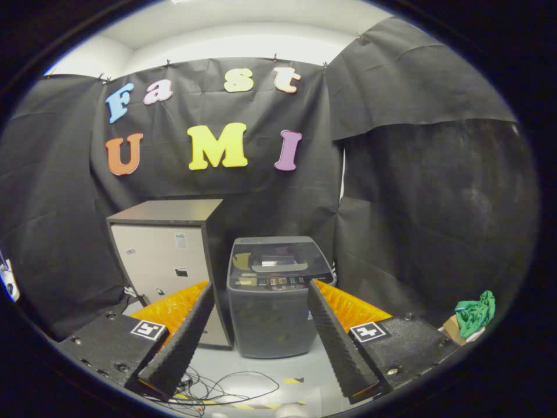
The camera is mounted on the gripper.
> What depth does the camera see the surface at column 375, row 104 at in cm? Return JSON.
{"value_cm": 58.7}
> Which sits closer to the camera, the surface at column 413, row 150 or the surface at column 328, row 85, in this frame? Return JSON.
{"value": "surface at column 413, row 150"}
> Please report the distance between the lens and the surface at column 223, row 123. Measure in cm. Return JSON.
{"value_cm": 79.1}
